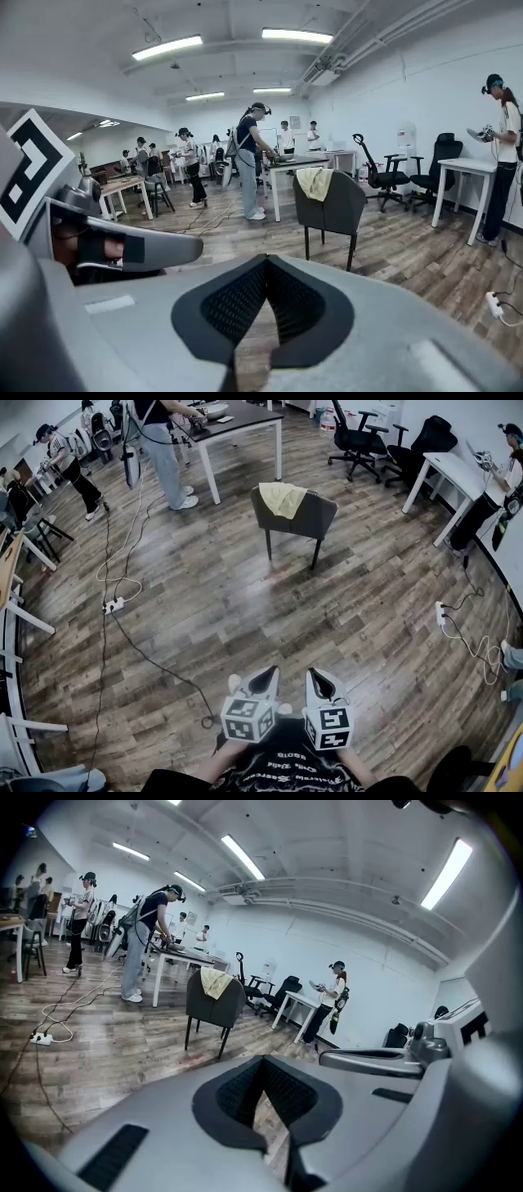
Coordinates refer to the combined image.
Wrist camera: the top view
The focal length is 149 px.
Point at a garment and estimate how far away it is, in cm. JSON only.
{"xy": [316, 182], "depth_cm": 73.4}
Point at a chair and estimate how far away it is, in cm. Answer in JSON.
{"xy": [330, 203], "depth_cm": 76.6}
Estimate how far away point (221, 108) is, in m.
5.076
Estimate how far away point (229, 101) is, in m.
5.091
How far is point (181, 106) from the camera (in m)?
4.805
